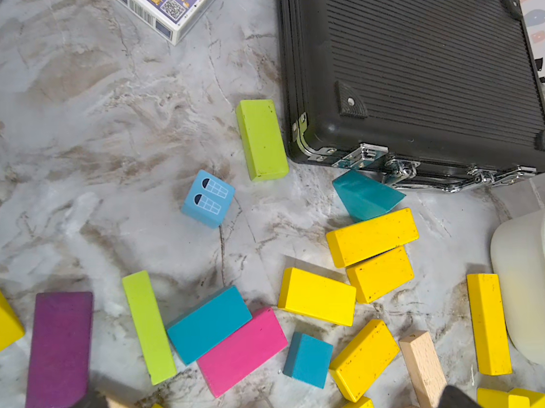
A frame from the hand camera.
Q1. Which way, leftward or rightward in the camera's view, must the light-blue cube at pixel 207,202 be slid to knock into the yellow bar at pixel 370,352?
A1. rightward

Q2. To get the yellow bar out of the picture by the longest sideways route, do I slide it right or left?
A2. left

